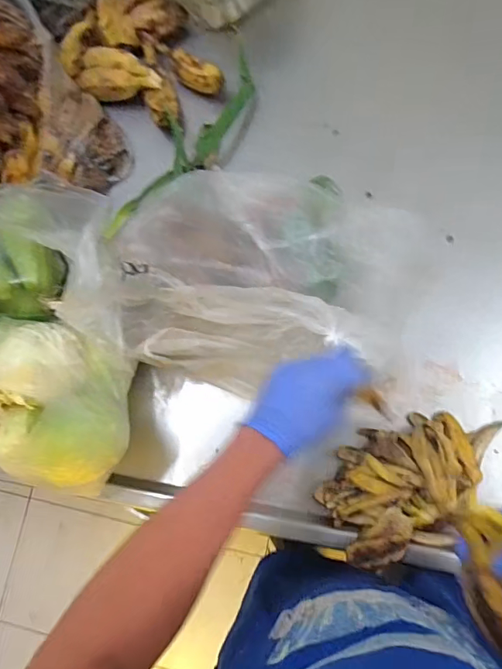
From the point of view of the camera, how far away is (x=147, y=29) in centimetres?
78.7

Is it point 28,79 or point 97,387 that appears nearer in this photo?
point 97,387

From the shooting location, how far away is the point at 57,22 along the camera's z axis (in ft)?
2.882

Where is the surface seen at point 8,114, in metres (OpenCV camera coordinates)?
(-0.308, -0.277, 0.671)

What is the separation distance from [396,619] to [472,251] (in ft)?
1.797

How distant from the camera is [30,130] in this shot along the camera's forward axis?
0.700 meters

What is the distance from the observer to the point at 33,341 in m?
0.590

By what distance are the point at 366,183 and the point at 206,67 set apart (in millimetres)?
297

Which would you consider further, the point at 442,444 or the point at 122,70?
the point at 122,70

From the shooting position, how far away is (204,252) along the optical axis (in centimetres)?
61.9

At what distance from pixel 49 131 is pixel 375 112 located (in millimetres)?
483

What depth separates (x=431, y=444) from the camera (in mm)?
600

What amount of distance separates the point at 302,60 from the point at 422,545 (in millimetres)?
737

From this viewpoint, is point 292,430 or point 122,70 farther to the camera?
point 122,70

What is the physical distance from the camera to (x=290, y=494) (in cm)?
67.6

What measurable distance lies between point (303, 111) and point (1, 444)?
0.646 metres

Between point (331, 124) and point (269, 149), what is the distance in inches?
4.02

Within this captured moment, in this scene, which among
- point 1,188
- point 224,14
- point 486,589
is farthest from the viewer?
point 224,14

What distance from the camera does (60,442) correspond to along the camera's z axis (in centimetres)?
53.8

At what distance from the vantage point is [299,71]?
30.95 inches

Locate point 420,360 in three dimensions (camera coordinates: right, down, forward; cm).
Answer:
(24.2, 3.9, 66.6)

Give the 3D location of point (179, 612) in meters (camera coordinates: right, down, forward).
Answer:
(-0.057, 0.219, 0.354)

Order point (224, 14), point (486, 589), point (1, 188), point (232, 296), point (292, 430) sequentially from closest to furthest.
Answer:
point (486, 589)
point (292, 430)
point (232, 296)
point (1, 188)
point (224, 14)
